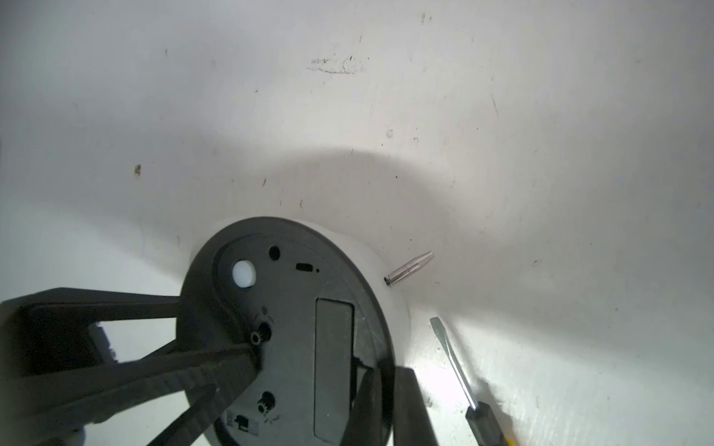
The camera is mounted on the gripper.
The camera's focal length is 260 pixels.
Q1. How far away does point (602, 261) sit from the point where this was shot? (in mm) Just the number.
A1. 109

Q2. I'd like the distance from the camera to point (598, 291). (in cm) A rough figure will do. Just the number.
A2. 11

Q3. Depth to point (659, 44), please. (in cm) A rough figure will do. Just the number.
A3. 10

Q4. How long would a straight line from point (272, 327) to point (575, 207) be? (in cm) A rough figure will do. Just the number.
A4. 14

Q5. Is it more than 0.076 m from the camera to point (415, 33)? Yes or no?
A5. yes

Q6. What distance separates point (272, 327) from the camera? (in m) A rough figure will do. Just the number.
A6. 0.10

